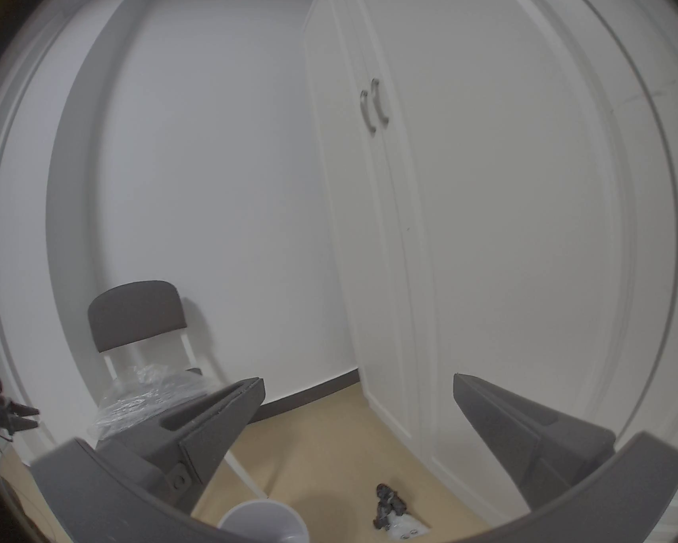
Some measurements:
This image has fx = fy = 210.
[request] Along the viewing direction, how far away is pixel (532, 173)? Tell me briefly.
[reply] Maybe 5.9 inches.
[request] depth from camera for pixel (417, 317)
Tell me briefly.
[reply] 15.5 inches, roughly.
[request] What is the distance between the camera and pixel (366, 467)? Tell me briefly.
[reply] It's about 21.9 inches away.
[request] How far is pixel (263, 283) from me, looking through this camera? Tell me briefly.
[reply] I'd estimate 34.4 inches.
